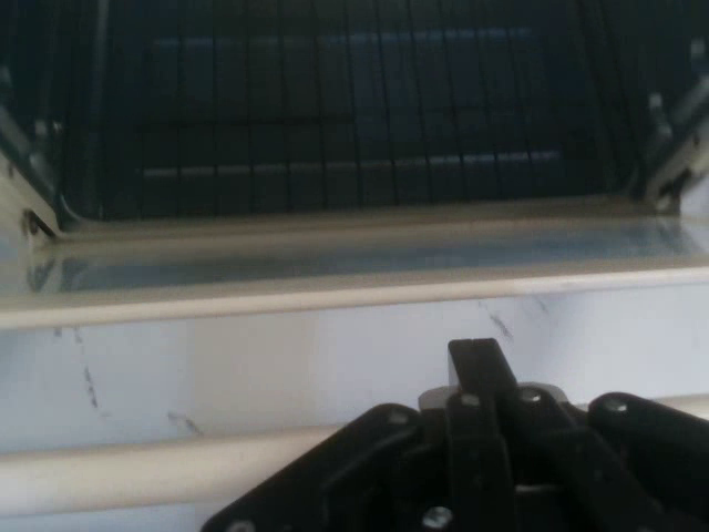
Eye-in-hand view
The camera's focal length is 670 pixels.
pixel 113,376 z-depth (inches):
16.8
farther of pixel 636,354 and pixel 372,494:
pixel 636,354
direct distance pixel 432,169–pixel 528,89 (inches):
4.1
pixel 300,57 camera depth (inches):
20.1
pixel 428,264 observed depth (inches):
17.9
